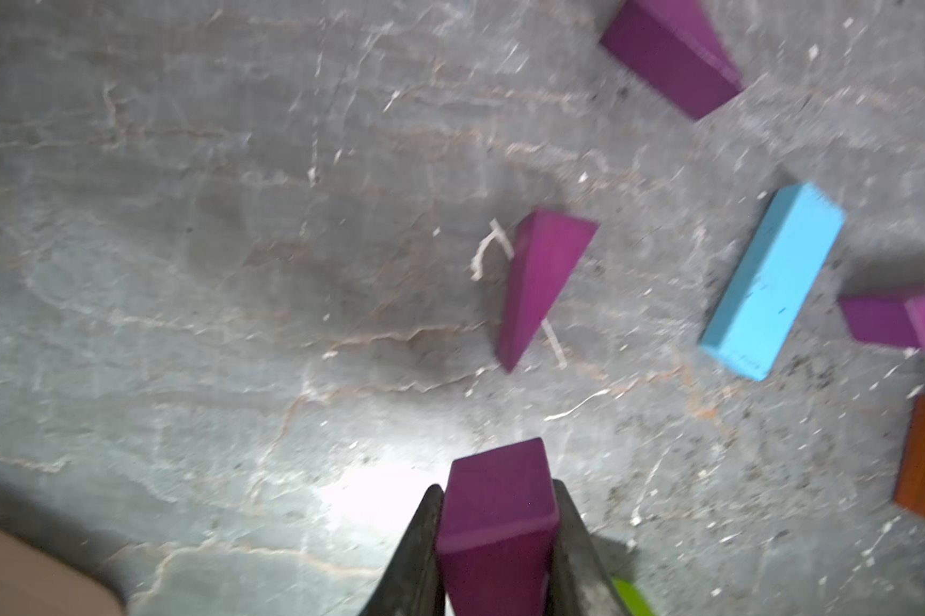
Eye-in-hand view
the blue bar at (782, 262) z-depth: 16.5 cm
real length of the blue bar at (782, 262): 8.9 cm
